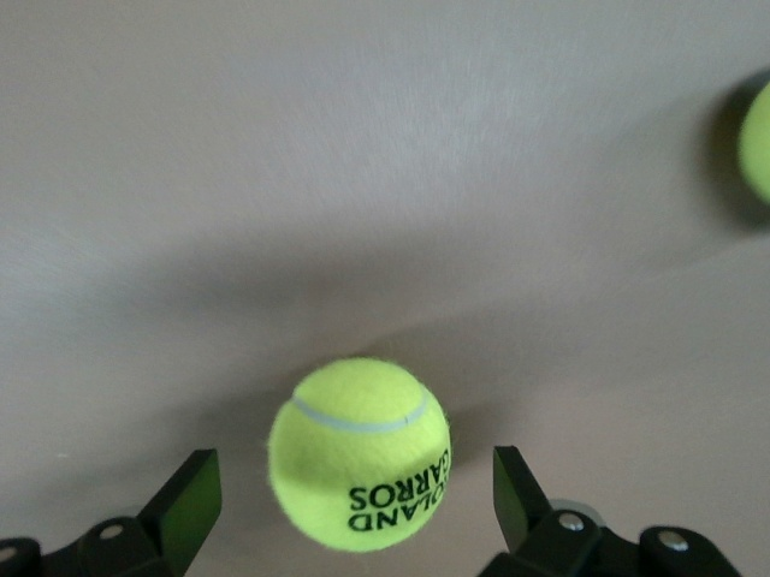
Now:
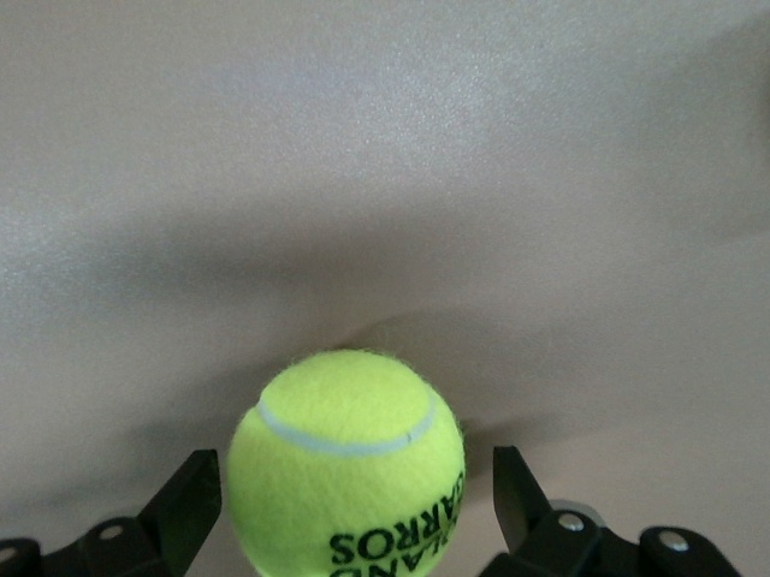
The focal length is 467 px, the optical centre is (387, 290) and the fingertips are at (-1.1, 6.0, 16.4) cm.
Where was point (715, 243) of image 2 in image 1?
[651, 273]
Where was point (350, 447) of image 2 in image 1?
[364, 426]
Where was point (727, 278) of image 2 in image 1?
[662, 300]
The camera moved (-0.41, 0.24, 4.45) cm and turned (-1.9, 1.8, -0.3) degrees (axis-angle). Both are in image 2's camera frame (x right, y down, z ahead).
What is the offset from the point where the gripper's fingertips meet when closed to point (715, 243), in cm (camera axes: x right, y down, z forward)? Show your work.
Match in image 1: (651, 273)
Lens distortion: small
Corrected for the turn = (651, 273) rotated by (1.9, -1.8, 0.3) degrees = (633, 259)
Shift in x = 633 - 715 = -82 px
Pixels from centre = 633 - 387 = 246 px
Depth = (focal length · move right - pixels from centre · move ahead) / shift = (467 · (-0.41) - 246 · 4.45) / (-82) = (-191.47 - 1094.7) / (-82) = -1286.17 / (-82) = 15.7 cm
Right of the camera = (x - centre x) · depth / focal length = (715 - 387) · 15.7 / 467 = 11.0 cm
Down from the camera = (y - centre y) · depth / focal length = (243 - 290) · 15.7 / 467 = -1.6 cm
From the fingertips = (right, down, depth) - fingertips = (11.0, -1.6, 15.7) - (-1.1, 6.0, 16.4) = (12.1, -7.6, -0.7) cm
Would the fingertips close on that exact spot? no
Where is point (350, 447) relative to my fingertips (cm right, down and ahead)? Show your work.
Match in image 1: (364, 426)
Lens distortion: small
Corrected for the turn = (364, 426) rotated by (1.9, -1.8, 0.3) degrees = (349, 409)
Shift in y = 409 - 447 = -38 px
Pixels from centre = 409 - 290 = 119 px
Depth = (focal length · move down - pixels from centre · move ahead) / shift = (467 · 0.24 - 119 · 4.45) / (-38) = (112.08 - 529.55) / (-38) = -417.47 / (-38) = 11.0 cm
Right of the camera = (x - centre x) · depth / focal length = (350 - 387) · 11.0 / 467 = -0.9 cm
Down from the camera = (y - centre y) · depth / focal length = (447 - 290) · 11.0 / 467 = 3.7 cm
From the fingertips = (right, down, depth) - fingertips = (-0.9, 3.7, 11.0) - (-1.1, 6.0, 16.4) = (0.2, -2.3, -5.4) cm
Would the fingertips close on that exact spot? no
